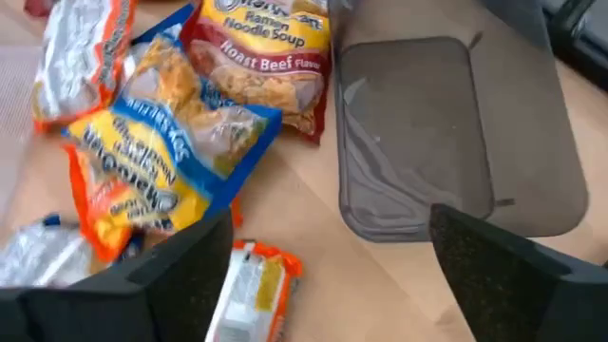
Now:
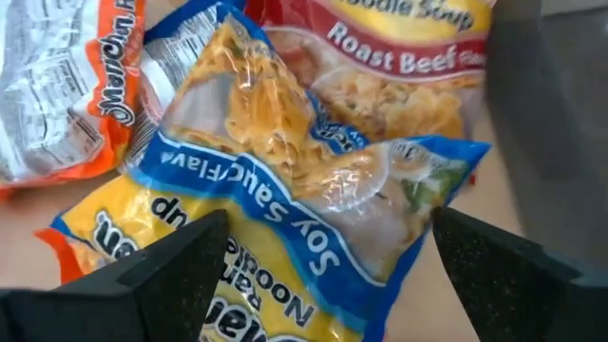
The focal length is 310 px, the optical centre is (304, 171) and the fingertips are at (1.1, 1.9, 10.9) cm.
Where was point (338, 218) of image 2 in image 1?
[196, 137]
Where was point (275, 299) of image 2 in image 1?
[163, 172]
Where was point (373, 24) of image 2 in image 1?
[247, 41]
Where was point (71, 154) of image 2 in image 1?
[82, 103]
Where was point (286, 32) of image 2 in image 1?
[201, 44]
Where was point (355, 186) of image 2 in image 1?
[207, 123]
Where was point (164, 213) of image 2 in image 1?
[118, 126]
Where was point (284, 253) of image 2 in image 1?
[165, 149]
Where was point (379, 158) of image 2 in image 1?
[222, 113]
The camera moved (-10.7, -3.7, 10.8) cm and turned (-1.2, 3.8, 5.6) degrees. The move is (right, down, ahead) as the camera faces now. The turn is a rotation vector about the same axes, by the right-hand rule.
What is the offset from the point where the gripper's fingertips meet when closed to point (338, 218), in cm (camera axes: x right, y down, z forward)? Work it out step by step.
Same point in image 1: (196, 137)
Lens distortion: small
With the camera's turn undone = (196, 137) rotated by (1.2, -3.8, -5.6) degrees = (169, 141)
Parallax in x = 169 - 338 = -169 px
Pixels from centre = 169 - 304 = -135 px
Depth = (focal length * move right - pixels from centre * move ahead) / parallax = (310 * (-10.7) - (-135) * 10.8) / (-169) = (-3317 - (-1458)) / (-169) = -1859 / (-169) = 11.0 cm
Right of the camera = (x - centre x) * depth / focal length = (338 - 304) * 11.0 / 310 = 1.2 cm
Down from the camera = (y - centre y) * depth / focal length = (218 - 171) * 11.0 / 310 = 1.7 cm
Offset = (right, down, depth) - fingertips = (1.2, 1.7, 11.0) - (1.1, 1.9, 10.9) = (0.1, -0.2, 0.1) cm
Between the fingers? yes
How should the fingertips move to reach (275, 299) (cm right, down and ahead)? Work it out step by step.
Same point in image 1: (163, 172)
Lens distortion: small
With the camera's turn undone = (163, 172) rotated by (1.2, -3.8, -5.6) degrees = (138, 181)
Parallax in x = 138 - 275 = -137 px
Pixels from centre = 138 - 304 = -166 px
Depth = (focal length * move right - pixels from centre * move ahead) / parallax = (310 * (-10.7) - (-166) * 10.8) / (-137) = (-3317 - (-1792.8)) / (-137) = -1524.2 / (-137) = 11.1 cm
Right of the camera = (x - centre x) * depth / focal length = (275 - 304) * 11.1 / 310 = -1.0 cm
Down from the camera = (y - centre y) * depth / focal length = (299 - 171) * 11.1 / 310 = 4.6 cm
Offset = (right, down, depth) - fingertips = (-1.0, 4.6, 11.1) - (1.1, 1.9, 10.9) = (-2.1, 2.7, 0.2) cm
Between the fingers? no
